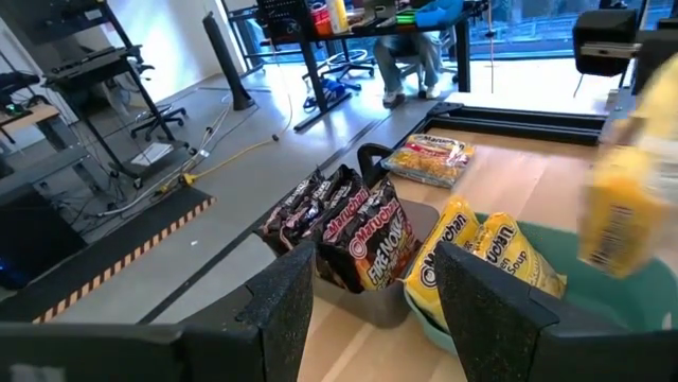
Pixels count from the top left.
Which is further into the scene, pixel (285,137) or pixel (327,27)? Reply in plain English.
Answer: Farther: pixel (285,137)
What's the spatial distance between pixel (207,205) and pixel (135,230)? No need to be exact. Reply in plain English.
Answer: 0.6 m
What's the distance from my viewpoint to pixel (416,204)? No need to be exact. Reply in plain English.
Answer: Pixel (416,204) sits about 0.4 m away.
distance from camera to pixel (135,230)? No need to be exact. Reply in plain English.
Answer: Looks like 2.6 m.
